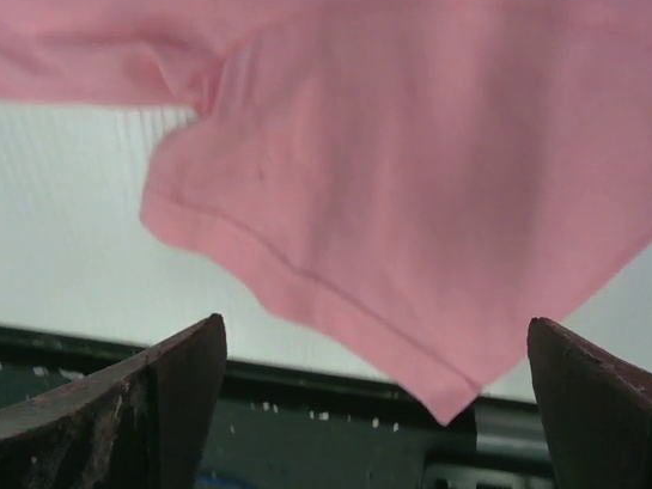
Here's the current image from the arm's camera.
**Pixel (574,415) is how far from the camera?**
Roughly 105 millimeters.

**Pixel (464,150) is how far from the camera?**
Roughly 181 millimeters.

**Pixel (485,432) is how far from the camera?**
Roughly 237 millimeters.

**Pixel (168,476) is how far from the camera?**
Roughly 111 millimeters.

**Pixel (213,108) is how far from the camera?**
Roughly 198 millimeters.

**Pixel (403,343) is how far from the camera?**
Roughly 226 millimeters.

